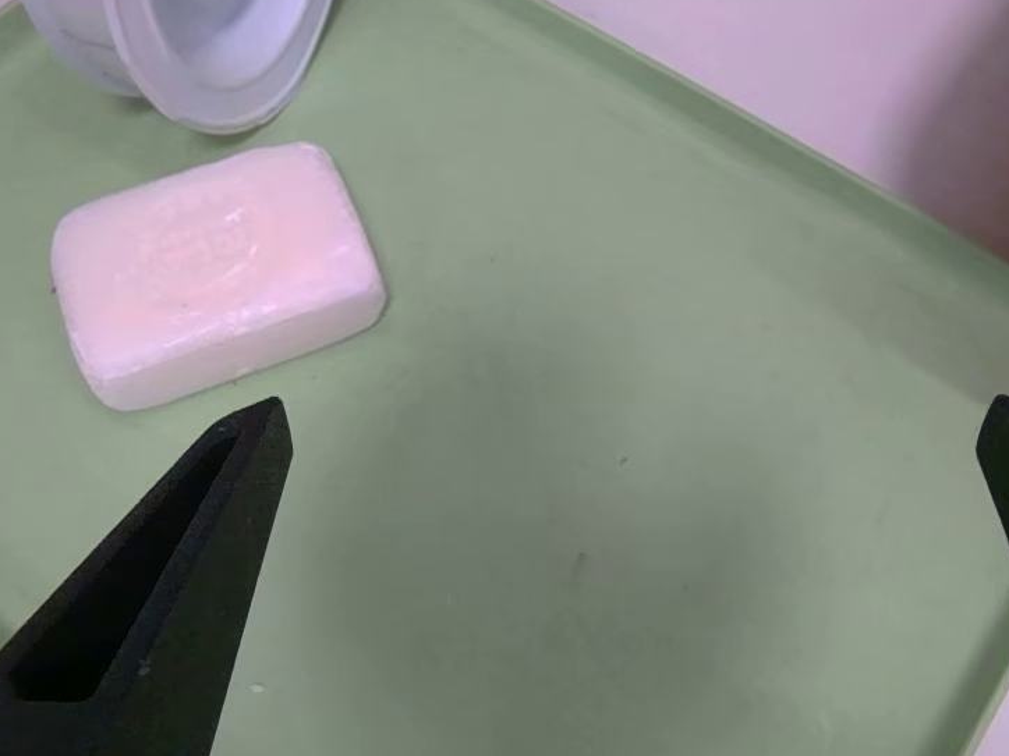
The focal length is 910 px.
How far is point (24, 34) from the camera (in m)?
0.314
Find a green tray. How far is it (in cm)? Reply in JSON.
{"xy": [636, 642], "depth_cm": 24.3}
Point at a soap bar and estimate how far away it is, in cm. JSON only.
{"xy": [215, 269], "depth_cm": 25.1}
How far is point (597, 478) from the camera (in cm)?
26.0
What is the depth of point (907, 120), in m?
0.316
